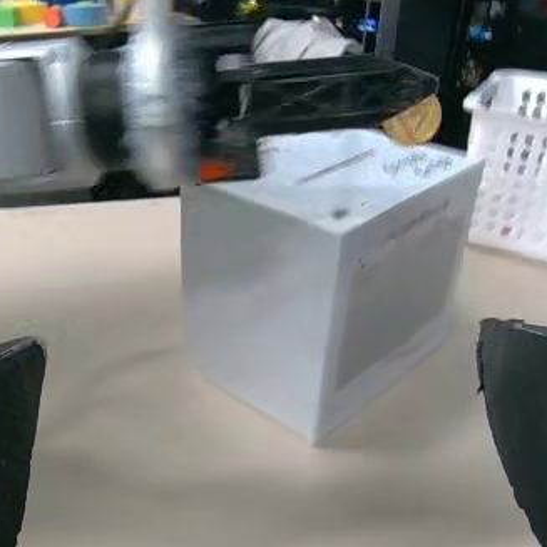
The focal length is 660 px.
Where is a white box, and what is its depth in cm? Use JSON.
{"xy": [337, 286], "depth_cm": 33.2}
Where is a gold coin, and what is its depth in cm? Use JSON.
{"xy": [414, 121], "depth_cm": 28.0}
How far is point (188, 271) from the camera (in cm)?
42.3
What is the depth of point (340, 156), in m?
0.42
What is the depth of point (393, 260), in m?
0.37
